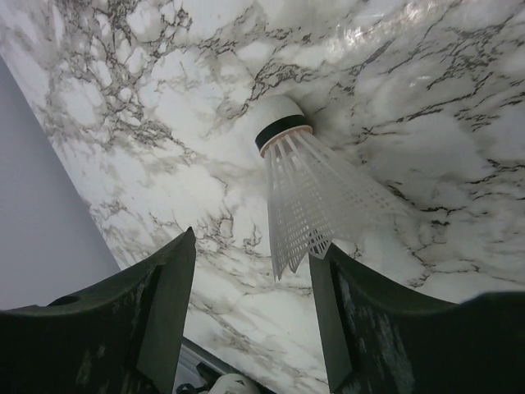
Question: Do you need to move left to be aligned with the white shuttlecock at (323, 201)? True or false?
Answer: false

